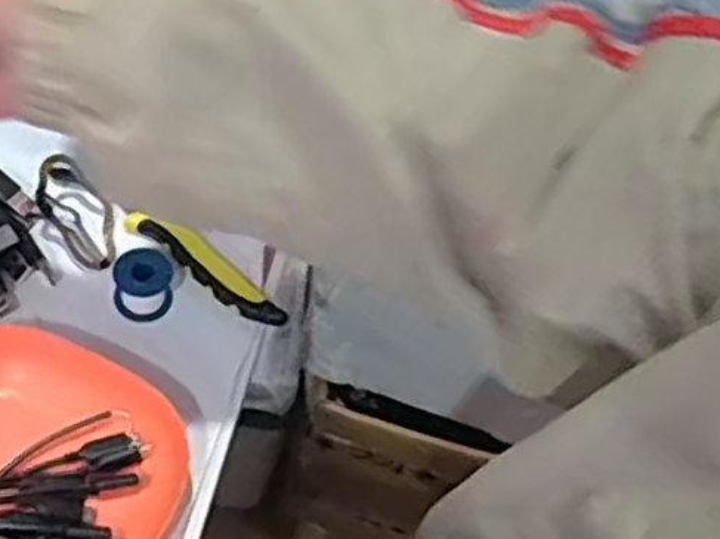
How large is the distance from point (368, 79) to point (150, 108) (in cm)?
7.4

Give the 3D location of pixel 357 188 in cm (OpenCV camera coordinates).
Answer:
(-0.3, -2.8, 35.5)

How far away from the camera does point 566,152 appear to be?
365mm

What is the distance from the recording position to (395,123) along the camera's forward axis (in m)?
0.349

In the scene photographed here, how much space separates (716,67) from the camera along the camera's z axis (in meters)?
0.340

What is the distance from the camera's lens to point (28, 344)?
0.445 metres

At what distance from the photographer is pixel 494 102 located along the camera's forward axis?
1.176ft

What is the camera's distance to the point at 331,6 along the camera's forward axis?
0.337 metres

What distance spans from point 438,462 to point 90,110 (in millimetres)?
507

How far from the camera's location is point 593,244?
1.148 feet

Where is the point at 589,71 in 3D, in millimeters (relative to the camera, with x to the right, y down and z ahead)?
(77, -70, 376)

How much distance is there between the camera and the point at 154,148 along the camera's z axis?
34.3 cm

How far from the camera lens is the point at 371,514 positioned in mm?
877

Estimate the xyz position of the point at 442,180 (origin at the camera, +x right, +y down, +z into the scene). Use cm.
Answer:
(2.6, -3.1, 35.8)

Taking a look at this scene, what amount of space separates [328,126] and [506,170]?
6.4 centimetres
